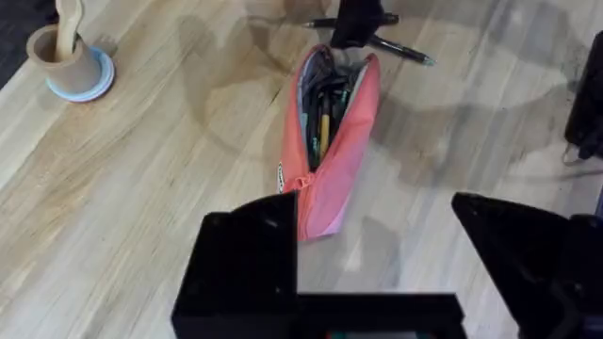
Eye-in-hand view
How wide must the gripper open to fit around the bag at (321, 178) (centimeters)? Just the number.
8.8
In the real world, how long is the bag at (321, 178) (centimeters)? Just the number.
22.3
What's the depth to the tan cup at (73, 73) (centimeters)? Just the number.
40.5
